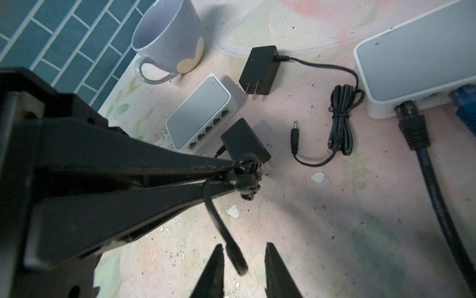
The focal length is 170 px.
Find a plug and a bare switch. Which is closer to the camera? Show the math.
Plug: pixel (236, 259), depth ≈ 7.0 cm
Bare switch: pixel (201, 113), depth ≈ 23.2 cm
Compare the depths: 7.0 < 23.2
Answer: plug
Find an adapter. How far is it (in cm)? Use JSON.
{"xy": [243, 140], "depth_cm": 18.0}
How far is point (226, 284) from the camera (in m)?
0.166
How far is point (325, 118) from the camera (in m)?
0.175
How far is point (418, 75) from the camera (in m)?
0.127
